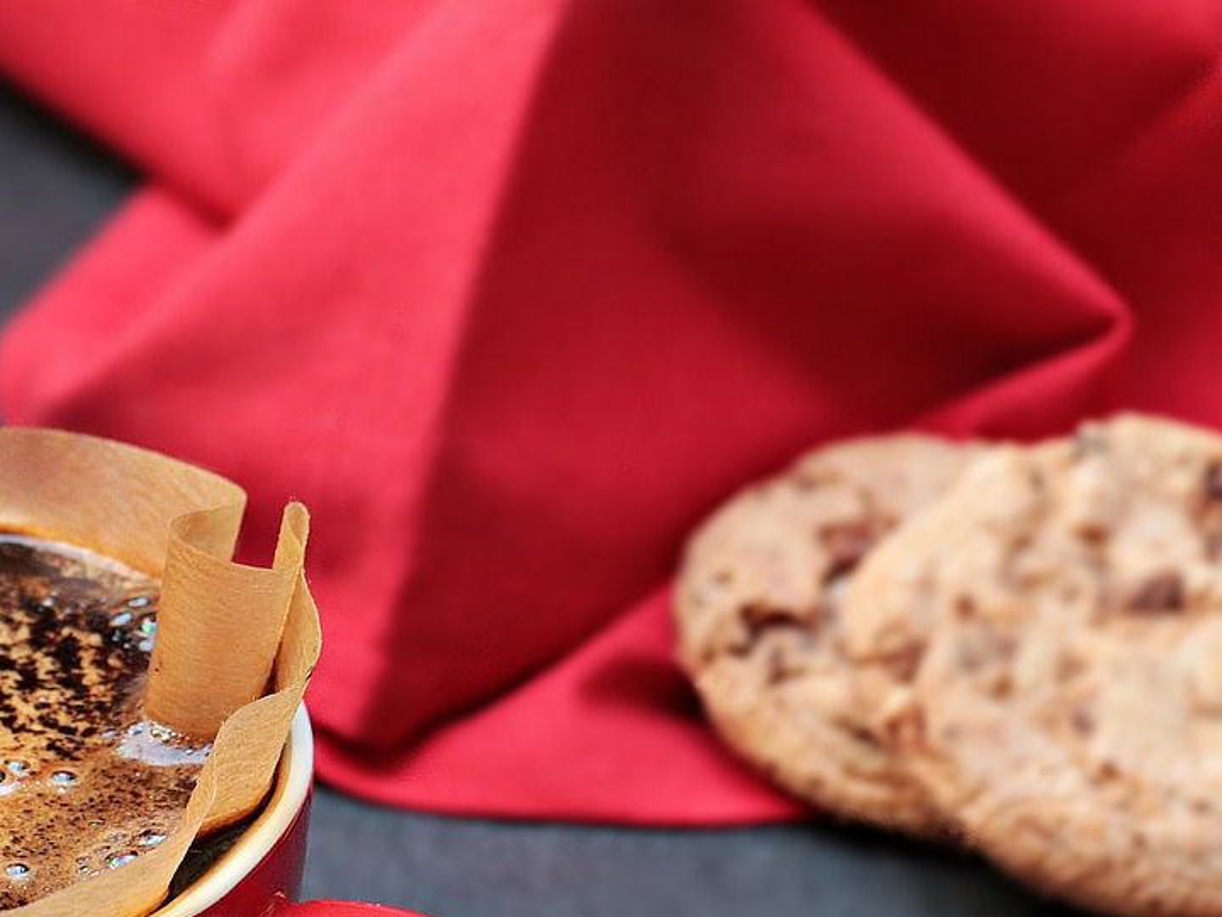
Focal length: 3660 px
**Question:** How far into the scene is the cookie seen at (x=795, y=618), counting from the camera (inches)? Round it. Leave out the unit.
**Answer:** 19

